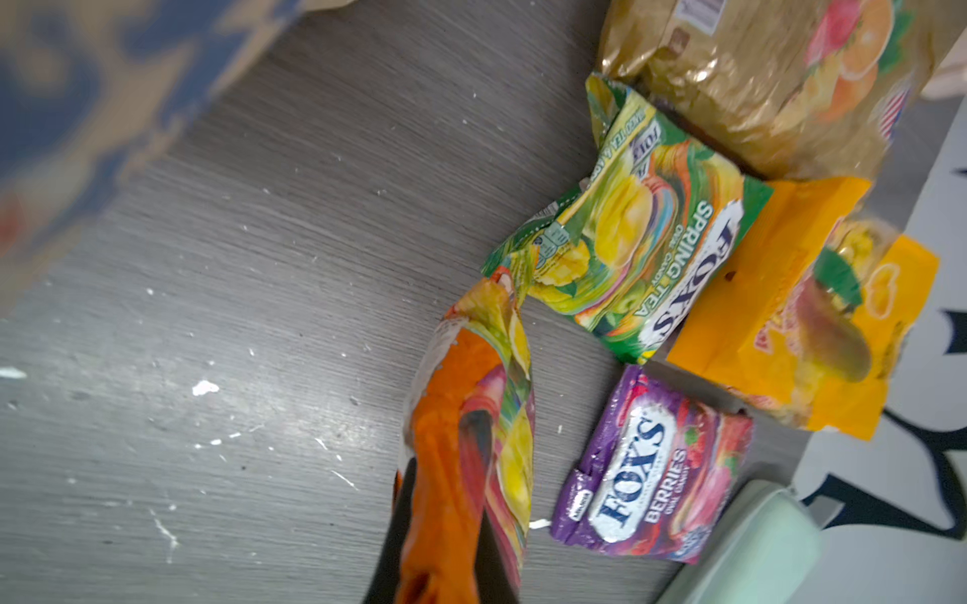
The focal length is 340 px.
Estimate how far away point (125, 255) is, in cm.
15.2
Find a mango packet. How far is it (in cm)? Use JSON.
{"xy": [622, 250], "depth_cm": 18.4}
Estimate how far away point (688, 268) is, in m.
0.201
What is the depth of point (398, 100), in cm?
17.4
